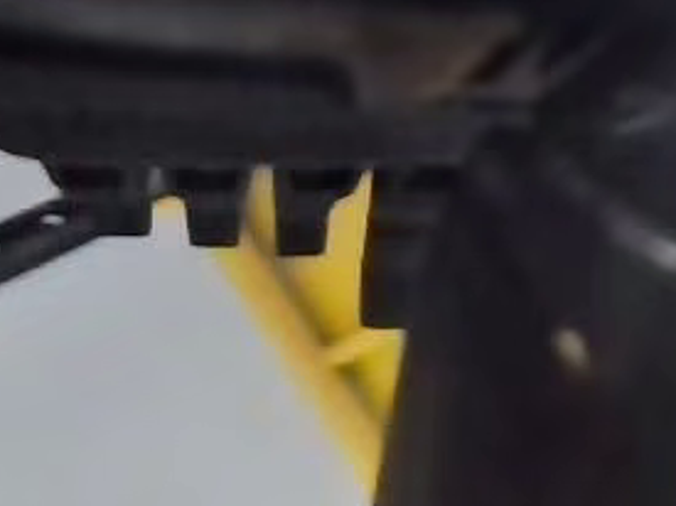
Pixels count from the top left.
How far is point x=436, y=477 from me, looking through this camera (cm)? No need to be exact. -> Approximately 6 centimetres.
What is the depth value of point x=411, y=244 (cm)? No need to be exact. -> About 13 centimetres from the camera.
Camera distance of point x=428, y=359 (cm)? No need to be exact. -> It's 6 centimetres away.
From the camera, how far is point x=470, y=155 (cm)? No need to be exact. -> 6 centimetres, roughly.
